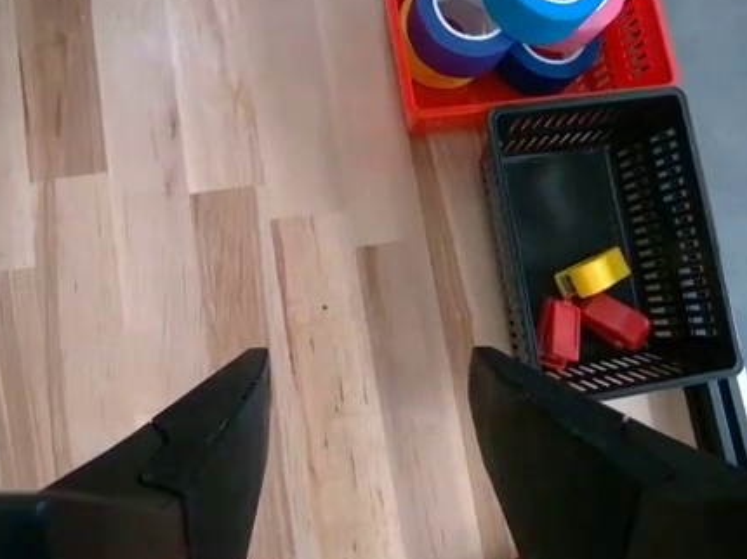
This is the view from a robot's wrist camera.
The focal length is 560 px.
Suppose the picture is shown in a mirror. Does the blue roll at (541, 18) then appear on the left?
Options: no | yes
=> yes
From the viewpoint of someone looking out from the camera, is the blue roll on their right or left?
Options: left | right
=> right
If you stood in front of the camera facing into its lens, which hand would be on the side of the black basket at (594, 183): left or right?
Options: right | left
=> left
